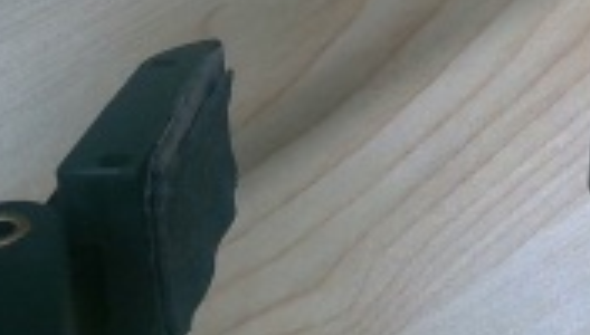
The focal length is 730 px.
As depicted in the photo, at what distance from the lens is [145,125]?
0.285 ft

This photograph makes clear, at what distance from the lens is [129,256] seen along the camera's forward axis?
0.266ft

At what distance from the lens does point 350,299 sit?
16.6 cm

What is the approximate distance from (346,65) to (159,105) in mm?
85

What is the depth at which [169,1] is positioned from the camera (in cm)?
17.0

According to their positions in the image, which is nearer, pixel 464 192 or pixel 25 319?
pixel 25 319

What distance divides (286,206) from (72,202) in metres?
0.090

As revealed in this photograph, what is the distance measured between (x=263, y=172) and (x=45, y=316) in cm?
10.3

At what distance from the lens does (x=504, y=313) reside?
16.7 centimetres

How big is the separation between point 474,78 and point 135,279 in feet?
0.368

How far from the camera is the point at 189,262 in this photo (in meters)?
0.091

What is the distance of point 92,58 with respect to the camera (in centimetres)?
16.8

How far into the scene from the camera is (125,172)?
0.078 m

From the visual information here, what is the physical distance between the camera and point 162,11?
169 millimetres

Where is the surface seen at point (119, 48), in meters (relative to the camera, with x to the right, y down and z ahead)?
(-0.040, -0.028, 0.169)

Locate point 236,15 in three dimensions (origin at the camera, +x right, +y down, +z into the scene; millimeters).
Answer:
(-13, -36, 170)

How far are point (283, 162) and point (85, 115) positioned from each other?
0.149 feet

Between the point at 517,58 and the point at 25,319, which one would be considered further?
the point at 517,58

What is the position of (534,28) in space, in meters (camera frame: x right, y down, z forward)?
(0.059, -0.034, 0.172)
